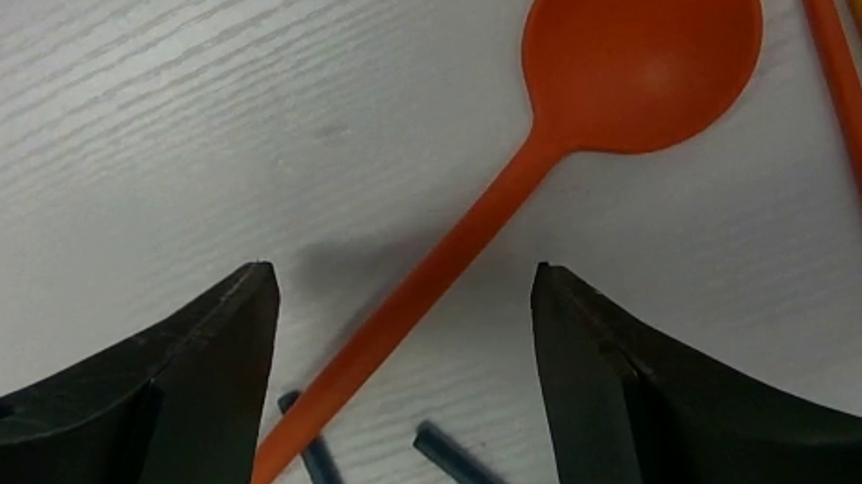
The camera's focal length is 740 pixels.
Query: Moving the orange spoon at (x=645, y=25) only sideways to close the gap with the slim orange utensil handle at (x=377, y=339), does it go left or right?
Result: Left.
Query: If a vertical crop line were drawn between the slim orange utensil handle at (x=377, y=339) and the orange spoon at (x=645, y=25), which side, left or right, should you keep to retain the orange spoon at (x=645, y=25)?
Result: Right.
